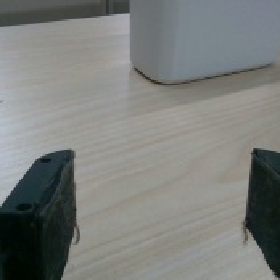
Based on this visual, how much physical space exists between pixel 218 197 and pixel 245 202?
14 millimetres

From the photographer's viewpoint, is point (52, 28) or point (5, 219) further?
point (52, 28)

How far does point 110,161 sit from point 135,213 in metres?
0.05

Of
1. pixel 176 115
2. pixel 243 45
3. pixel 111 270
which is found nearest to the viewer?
pixel 111 270

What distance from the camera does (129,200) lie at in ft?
0.60

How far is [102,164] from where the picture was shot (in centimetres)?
20.9

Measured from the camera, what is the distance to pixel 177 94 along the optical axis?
0.29 metres

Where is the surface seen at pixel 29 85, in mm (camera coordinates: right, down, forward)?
(-93, -45, 295)

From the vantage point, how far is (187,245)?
0.16 metres

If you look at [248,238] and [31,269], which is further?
[248,238]

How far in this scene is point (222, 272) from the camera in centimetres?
15.0

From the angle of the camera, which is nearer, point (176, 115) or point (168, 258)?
point (168, 258)

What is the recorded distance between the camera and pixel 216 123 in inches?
10.08

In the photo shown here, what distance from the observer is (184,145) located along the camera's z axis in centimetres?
23.0

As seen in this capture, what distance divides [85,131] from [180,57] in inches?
4.18

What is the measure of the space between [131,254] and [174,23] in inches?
7.35

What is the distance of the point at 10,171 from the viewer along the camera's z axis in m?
0.20

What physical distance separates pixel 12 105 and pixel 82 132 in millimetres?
68

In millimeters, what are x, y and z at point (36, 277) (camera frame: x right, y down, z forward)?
(-21, 28, 70)

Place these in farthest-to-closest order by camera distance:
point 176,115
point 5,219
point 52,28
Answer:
1. point 52,28
2. point 176,115
3. point 5,219

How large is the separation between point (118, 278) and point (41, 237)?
3.36 inches

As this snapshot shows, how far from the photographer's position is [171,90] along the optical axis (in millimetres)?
299

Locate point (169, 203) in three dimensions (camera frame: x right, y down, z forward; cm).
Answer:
(1.6, 3.4, 18.4)
